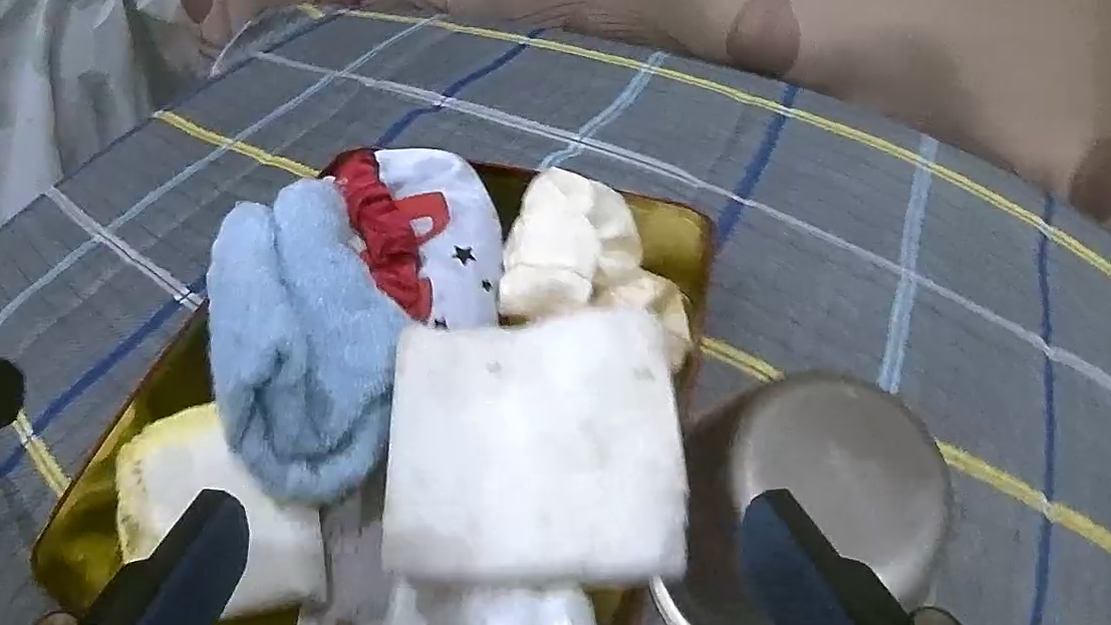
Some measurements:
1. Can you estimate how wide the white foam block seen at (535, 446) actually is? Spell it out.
Seven centimetres
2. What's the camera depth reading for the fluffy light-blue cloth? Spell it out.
Sixteen centimetres
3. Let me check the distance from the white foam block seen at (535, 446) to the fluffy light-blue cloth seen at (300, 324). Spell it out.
Seven centimetres
